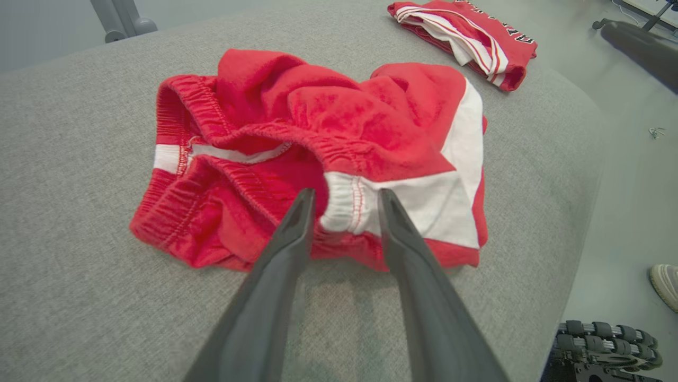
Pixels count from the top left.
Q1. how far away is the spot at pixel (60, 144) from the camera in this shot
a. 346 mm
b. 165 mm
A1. b.

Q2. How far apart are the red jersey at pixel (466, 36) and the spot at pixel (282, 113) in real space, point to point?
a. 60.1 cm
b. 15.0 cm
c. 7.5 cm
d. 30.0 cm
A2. d.

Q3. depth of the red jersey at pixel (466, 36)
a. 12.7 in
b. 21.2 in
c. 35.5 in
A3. a.

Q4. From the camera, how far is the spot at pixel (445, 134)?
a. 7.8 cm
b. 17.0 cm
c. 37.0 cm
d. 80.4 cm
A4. b.

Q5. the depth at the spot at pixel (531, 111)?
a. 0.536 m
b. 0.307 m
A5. b.

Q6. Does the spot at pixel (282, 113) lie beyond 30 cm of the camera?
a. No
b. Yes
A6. a.

